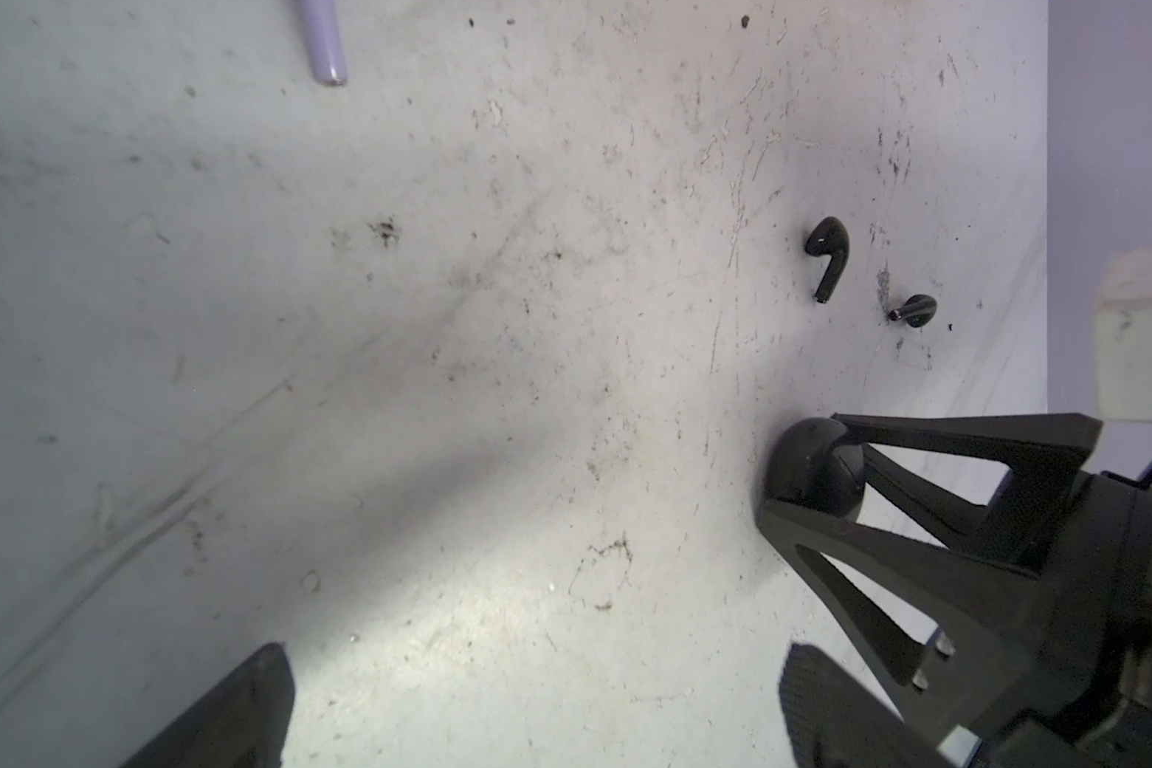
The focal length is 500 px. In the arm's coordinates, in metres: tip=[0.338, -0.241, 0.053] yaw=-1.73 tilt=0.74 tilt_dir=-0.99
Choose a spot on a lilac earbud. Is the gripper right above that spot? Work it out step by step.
Lilac earbud: pixel (323, 42)
Going straight down, the gripper lands at: (455, 610)
Gap right in the image ~ -0.033 m
Gap up in the image ~ 0.115 m
Image right, in the arm's axes = (cos(yaw), sin(yaw)) = (cos(-1.73), sin(-1.73)) = (-0.159, -0.987)
Image up, in the arm's axes = (-sin(yaw), cos(yaw)) = (0.987, -0.159)
Move = gap right * image right + gap up * image up = -0.033 * (-0.159, -0.987) + 0.115 * (0.987, -0.159) = (0.119, 0.014) m
Target = tip + move = (0.338, -0.241) + (0.119, 0.014) = (0.457, -0.227) m
Distance to move = sqrt(0.119**2 + 0.014**2) = 0.120 m
Lined up (within 0.02 m)? 0.120 >= 0.02, so no
